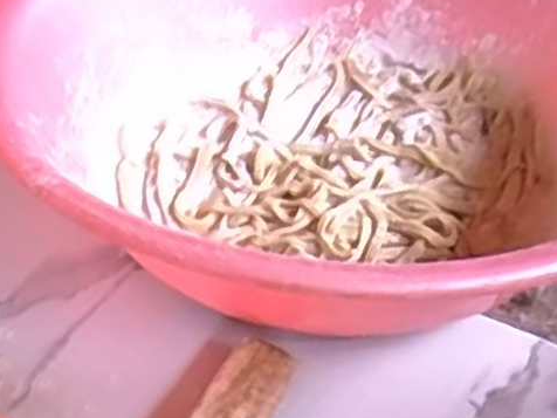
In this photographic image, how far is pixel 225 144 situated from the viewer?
594mm

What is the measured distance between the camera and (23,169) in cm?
41.6

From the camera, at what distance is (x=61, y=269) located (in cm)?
53.2

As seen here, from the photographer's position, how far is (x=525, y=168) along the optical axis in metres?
0.588

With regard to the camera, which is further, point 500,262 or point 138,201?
point 138,201

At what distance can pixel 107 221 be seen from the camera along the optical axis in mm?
384

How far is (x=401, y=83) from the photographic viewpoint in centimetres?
65.7

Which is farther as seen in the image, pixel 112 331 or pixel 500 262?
pixel 112 331

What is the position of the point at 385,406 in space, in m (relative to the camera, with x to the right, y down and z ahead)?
(0.055, 0.102, 0.462)

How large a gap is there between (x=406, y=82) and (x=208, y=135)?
0.155m

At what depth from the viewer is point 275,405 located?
0.442 metres

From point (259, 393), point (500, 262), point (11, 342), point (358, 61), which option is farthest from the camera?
point (358, 61)

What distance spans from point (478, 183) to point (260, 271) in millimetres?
249

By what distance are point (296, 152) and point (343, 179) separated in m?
0.044

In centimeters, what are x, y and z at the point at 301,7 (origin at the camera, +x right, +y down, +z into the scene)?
(1.7, -15.8, 69.0)

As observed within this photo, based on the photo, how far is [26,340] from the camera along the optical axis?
49.5cm

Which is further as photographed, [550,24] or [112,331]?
[550,24]

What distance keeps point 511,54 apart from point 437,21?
6.6cm

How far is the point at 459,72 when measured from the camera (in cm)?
65.4

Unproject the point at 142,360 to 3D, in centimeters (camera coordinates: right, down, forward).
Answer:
(-7.5, 8.3, 48.1)

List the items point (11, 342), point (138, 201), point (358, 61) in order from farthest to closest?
1. point (358, 61)
2. point (138, 201)
3. point (11, 342)

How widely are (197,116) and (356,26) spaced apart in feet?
0.500

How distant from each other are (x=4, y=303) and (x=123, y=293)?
0.073 m
